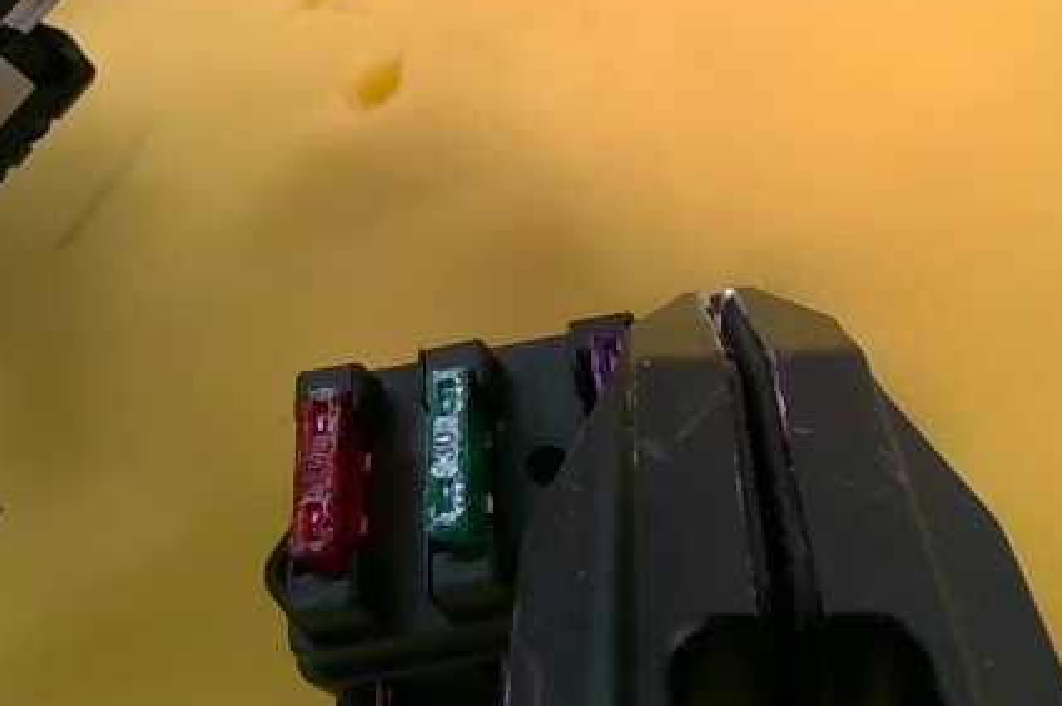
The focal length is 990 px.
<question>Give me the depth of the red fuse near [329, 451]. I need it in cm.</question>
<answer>I'd estimate 12.4 cm.</answer>
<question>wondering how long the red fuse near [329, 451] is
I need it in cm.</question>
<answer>around 2.3 cm</answer>
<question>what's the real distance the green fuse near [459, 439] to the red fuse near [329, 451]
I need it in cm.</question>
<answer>Around 1.7 cm, point to point.</answer>
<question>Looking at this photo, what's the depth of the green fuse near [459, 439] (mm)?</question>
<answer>Approximately 124 mm.</answer>
